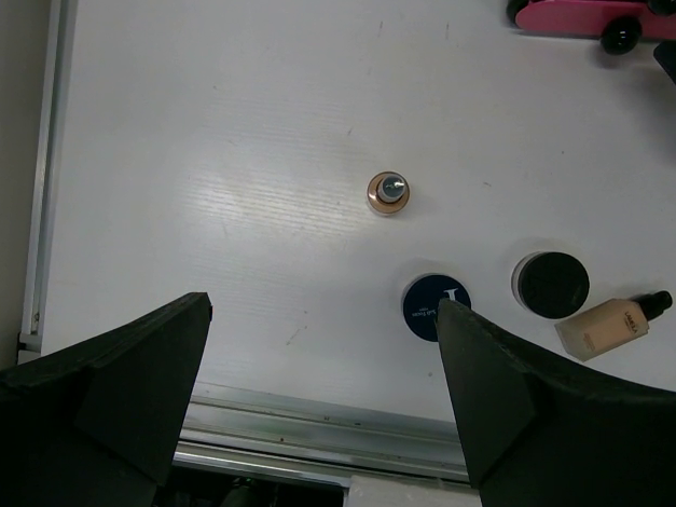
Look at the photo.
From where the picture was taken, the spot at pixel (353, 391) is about 423mm away.
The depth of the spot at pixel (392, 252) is 416mm.
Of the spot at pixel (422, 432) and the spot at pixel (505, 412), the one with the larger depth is the spot at pixel (422, 432).
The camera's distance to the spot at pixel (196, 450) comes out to 434mm.
